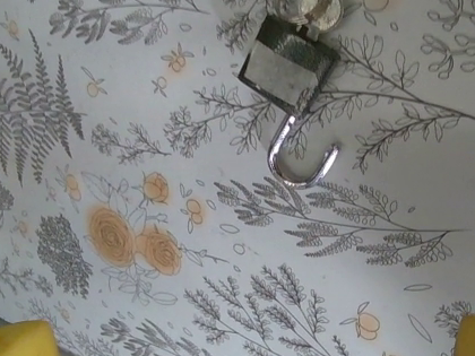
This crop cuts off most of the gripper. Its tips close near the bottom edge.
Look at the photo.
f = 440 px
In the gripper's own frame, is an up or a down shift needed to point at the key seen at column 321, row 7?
Up
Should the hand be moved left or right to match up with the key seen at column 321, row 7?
Right
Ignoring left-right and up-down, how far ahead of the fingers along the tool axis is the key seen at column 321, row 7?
4.1 inches
